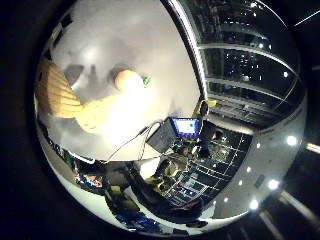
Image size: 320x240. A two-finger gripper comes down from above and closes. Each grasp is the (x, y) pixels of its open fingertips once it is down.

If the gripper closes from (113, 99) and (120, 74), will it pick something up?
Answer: No

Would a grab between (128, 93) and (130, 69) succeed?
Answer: Yes

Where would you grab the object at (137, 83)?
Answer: [[126, 93], [133, 70]]

